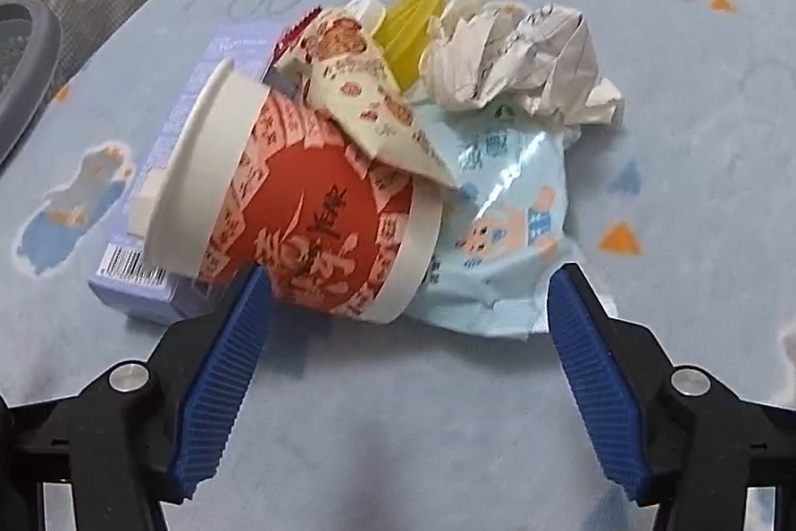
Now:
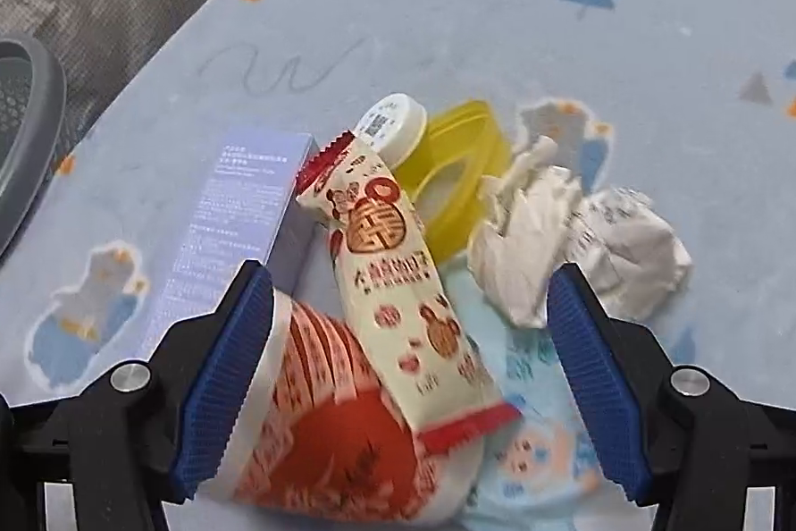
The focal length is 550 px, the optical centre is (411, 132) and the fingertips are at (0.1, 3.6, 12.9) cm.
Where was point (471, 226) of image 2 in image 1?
[421, 51]
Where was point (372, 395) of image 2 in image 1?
[337, 150]
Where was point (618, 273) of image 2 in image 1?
[547, 70]
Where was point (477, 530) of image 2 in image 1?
[442, 320]
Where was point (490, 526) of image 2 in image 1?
[454, 308]
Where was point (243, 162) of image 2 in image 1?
[228, 47]
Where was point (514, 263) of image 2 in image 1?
[456, 57]
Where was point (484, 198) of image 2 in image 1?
[432, 30]
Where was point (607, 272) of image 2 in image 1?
[537, 69]
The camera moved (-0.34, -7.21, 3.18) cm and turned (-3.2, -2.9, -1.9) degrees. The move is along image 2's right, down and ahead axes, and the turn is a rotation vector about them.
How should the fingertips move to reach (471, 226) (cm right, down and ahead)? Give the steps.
Same point in image 1: (421, 51)
Lens distortion: small
Corrected for the turn = (421, 51) rotated by (3.2, 2.9, 1.9) degrees = (452, 20)
Disparity in y = 20 - 226 = -206 px
Pixels from centre = 20 - 132 = -112 px
Depth = (focal length * move down - pixels from centre * move ahead) / disparity = (550 * (-7.21) - (-112) * 3.18) / (-206) = (-3965.5 - (-356.16)) / (-206) = -3609.34 / (-206) = 17.5 cm
Right of the camera = (x - centre x) * depth / focal length = (471 - 411) * 17.5 / 550 = 1.9 cm
Down from the camera = (y - centre y) * depth / focal length = (226 - 132) * 17.5 / 550 = 3.0 cm
From the fingertips = (right, down, depth) - fingertips = (1.9, 3.0, 17.5) - (0.1, 3.6, 12.9) = (1.8, -0.6, 4.6) cm
Between the fingers? no
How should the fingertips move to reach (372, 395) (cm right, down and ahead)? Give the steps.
Same point in image 1: (337, 150)
Lens distortion: too large to triangulate
Depth by eye ≈ 12.8 cm
Right of the camera ≈ -1.0 cm
Down from the camera ≈ 6.7 cm
From the fingertips = (right, down, depth) - fingertips = (-1.0, 6.7, 12.8) - (0.1, 3.6, 12.9) = (-1.1, 3.1, -0.1) cm
Between the fingers? no
